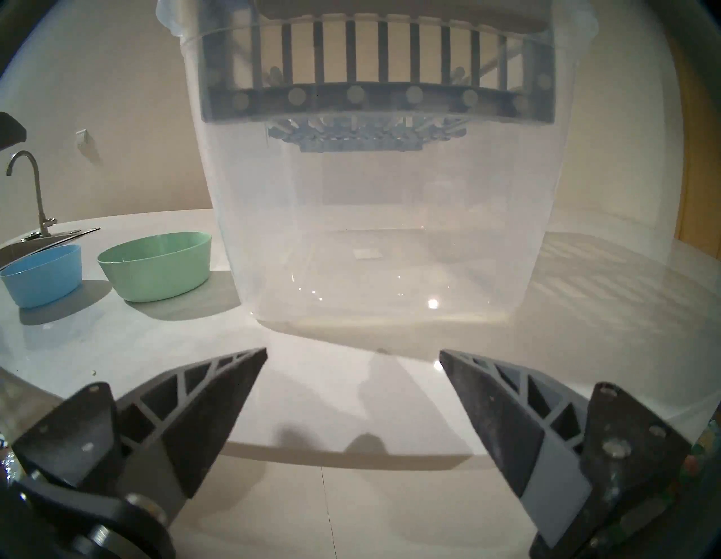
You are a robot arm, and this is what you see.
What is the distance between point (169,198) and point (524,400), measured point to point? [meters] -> About 1.467 m.
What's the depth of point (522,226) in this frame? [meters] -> About 0.181 m.
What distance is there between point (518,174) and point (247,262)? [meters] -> About 0.190 m.
